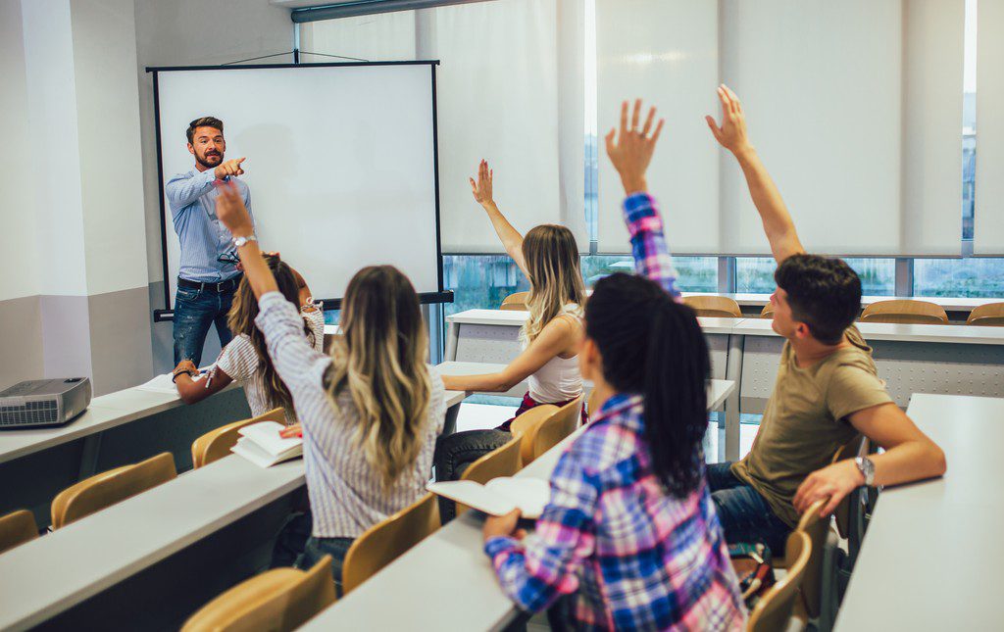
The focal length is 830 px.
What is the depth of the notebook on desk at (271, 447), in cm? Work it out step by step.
Edge pixels: (231, 448), (302, 448)
Physical span ≈ 19.9 cm
Span in the image = 302 - 231 = 71 px
Depth = focal length · physical span / span in the image = 830 · 19.9 / 71 = 232.6 cm
